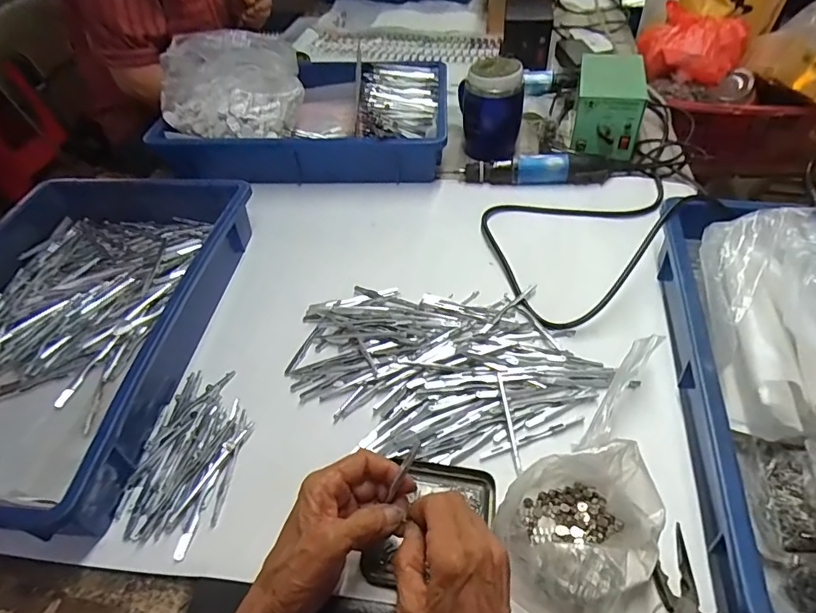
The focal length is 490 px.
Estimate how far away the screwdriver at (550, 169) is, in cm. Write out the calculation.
Edge pixels: (443, 172), (634, 167)
Actual size across the view ≈ 27.1 cm
Apparent size = sqrt((634 - 443)^2 + (172 - 167)^2) = 191 px
Depth = focal length * actual size / apparent size = 490 * 27.1 / 191 = 69.5 cm
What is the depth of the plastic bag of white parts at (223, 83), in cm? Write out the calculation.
Edge pixels: (160, 93), (304, 92)
Actual size across the view ≈ 21.2 cm
Apparent size = sqrt((304 - 160)^2 + (93 - 92)^2) = 144 px
Depth = focal length * actual size / apparent size = 490 * 21.2 / 144 = 72.1 cm
